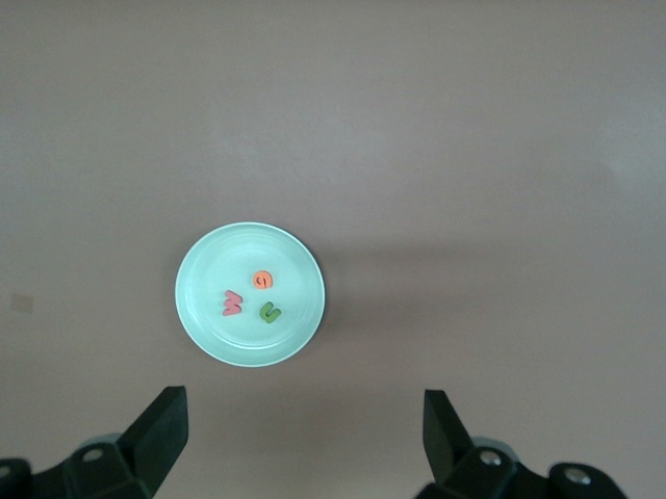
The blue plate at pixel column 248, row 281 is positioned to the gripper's left.
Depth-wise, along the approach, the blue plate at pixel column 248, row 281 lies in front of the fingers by 39 centimeters.
